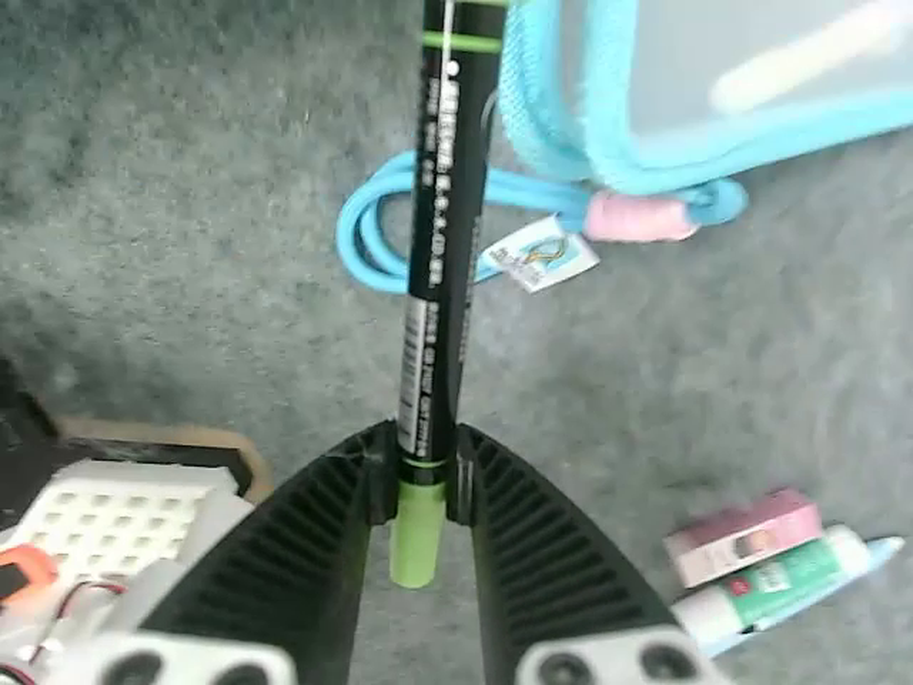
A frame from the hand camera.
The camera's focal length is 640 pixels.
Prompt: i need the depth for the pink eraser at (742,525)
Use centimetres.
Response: 26.3 cm

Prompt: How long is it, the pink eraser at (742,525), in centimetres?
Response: 6.3 cm

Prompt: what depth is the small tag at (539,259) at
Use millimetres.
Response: 230 mm

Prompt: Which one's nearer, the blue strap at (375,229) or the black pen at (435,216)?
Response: the black pen

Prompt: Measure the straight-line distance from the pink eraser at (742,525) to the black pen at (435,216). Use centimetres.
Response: 21.8 cm

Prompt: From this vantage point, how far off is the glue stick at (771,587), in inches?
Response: 10.6 in

